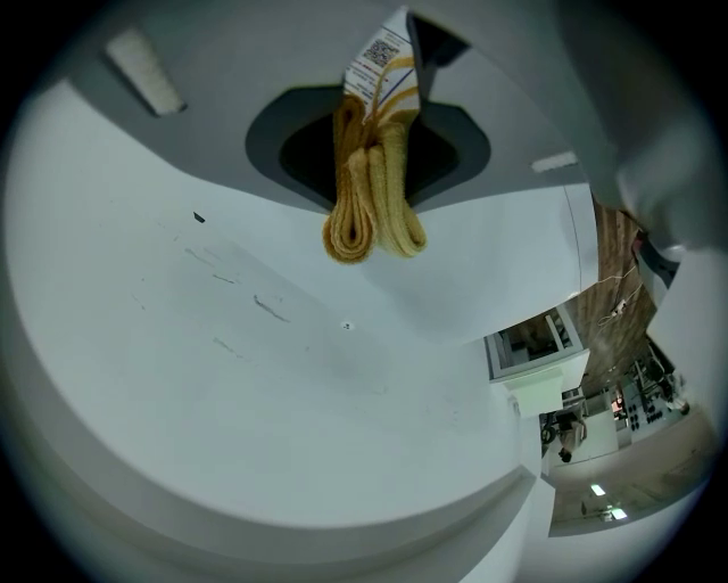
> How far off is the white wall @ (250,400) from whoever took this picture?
21.5cm
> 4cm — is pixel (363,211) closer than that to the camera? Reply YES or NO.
NO
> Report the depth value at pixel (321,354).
32.4cm
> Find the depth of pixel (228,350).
22.5cm
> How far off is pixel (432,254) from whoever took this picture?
14.3cm
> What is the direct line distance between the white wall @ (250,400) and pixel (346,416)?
18.0cm
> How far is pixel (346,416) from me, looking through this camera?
29.8cm
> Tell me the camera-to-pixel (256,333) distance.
26.5cm
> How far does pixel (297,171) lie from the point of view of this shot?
6.2cm
